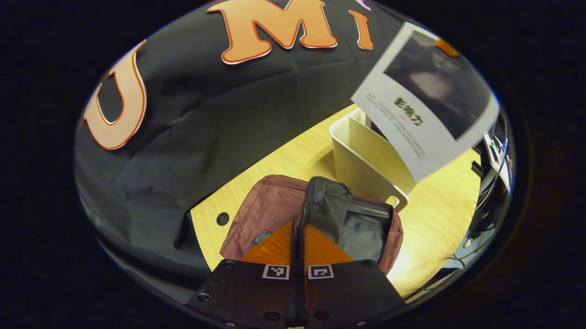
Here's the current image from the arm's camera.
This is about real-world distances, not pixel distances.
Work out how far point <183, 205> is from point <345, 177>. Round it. 0.58 m
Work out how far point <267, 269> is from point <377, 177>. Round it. 0.26 m
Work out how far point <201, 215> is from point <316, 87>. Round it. 0.67 m
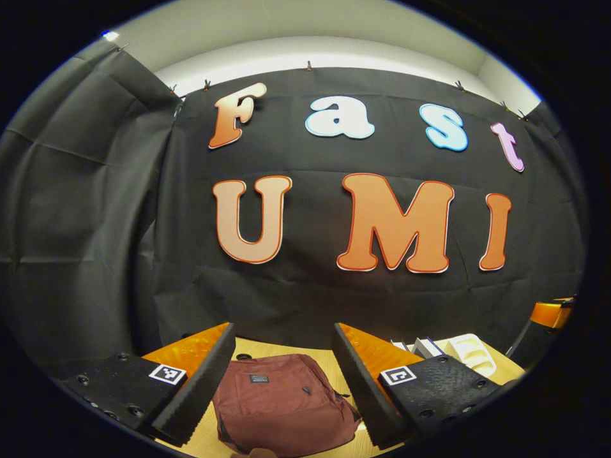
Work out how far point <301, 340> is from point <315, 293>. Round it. 0.25 m
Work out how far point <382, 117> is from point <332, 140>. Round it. 0.21 m
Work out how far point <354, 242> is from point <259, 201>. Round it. 0.33 m
